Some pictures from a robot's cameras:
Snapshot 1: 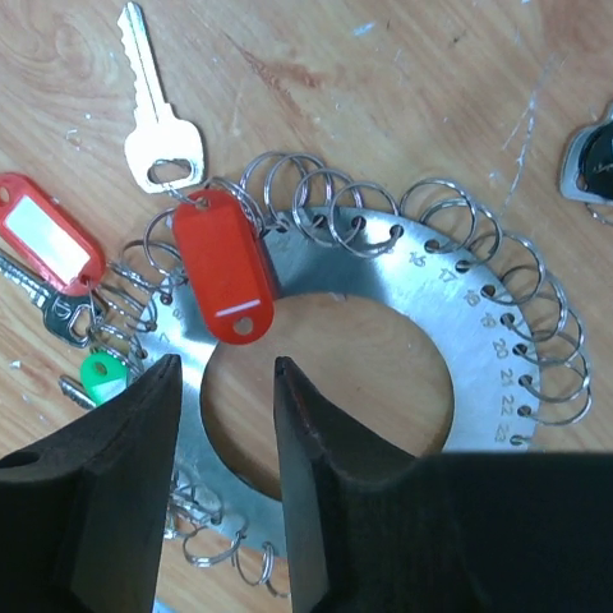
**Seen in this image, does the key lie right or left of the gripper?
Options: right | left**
left

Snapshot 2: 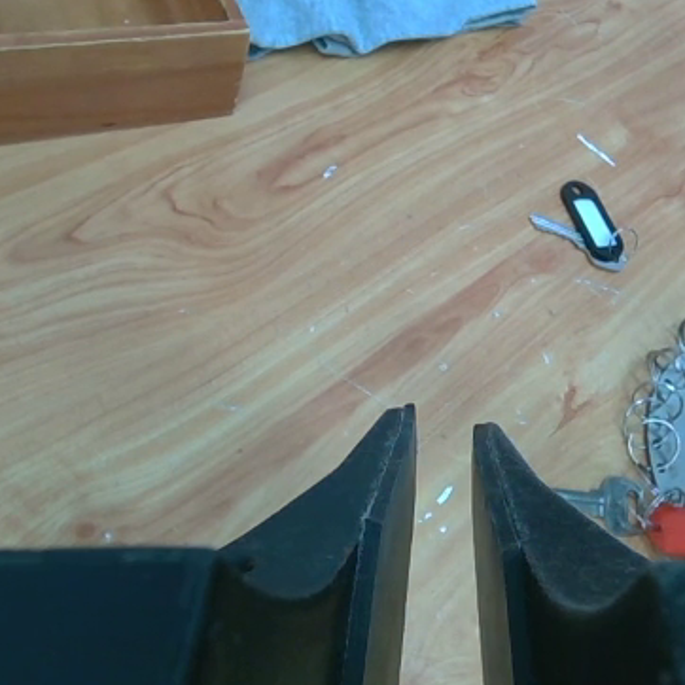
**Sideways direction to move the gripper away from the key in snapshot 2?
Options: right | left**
left

